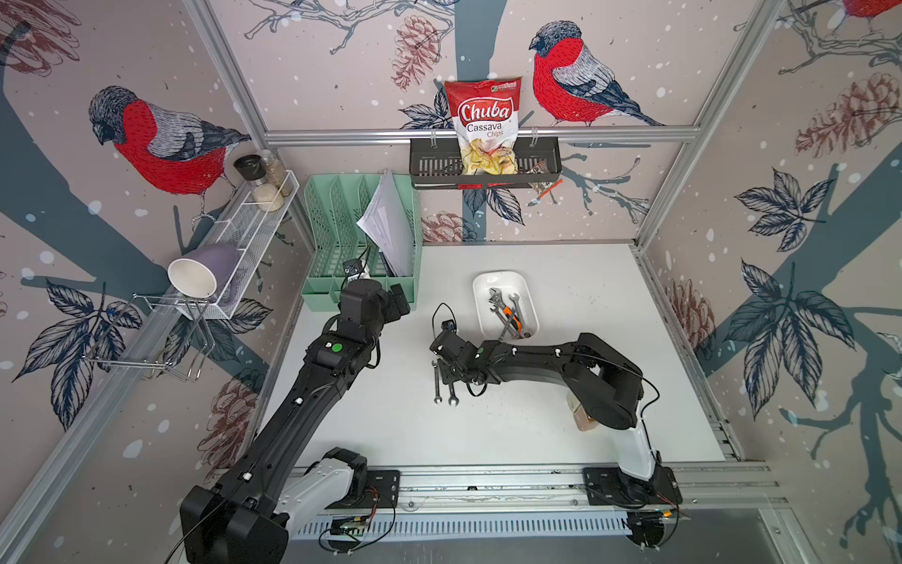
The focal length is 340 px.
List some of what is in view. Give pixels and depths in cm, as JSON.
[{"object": "small silver wrench", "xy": [437, 399], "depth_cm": 87.7}, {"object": "white plastic storage box", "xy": [507, 308], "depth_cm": 103.9}, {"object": "silver wrench in box", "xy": [507, 322], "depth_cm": 101.4}, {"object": "orange handled adjustable wrench", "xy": [495, 297], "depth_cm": 107.0}]
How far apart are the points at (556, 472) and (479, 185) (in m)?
0.728
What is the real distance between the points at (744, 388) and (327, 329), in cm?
97.3
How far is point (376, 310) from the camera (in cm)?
59.0
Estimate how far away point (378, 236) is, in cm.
93.6
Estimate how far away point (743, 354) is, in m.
0.837
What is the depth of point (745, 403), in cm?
82.6
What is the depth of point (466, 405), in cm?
86.4
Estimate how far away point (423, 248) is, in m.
1.225
